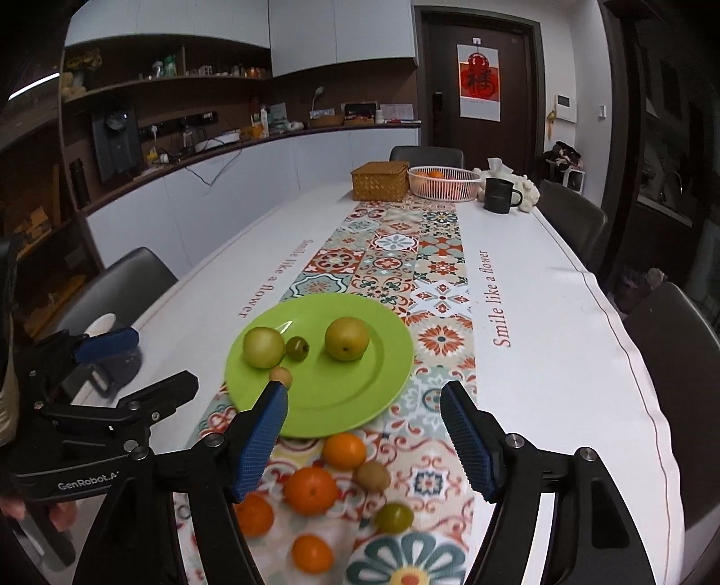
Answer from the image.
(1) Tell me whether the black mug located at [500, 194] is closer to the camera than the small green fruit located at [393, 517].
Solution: Nope
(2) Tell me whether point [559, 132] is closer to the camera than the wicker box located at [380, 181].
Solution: Nope
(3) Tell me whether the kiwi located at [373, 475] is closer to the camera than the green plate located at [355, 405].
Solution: Yep
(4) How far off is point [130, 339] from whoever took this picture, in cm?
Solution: ~30.0 centimeters
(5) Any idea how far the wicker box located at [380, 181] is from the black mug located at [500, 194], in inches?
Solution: ~14.1 inches
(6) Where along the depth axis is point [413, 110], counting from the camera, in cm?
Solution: ~161.4 centimeters
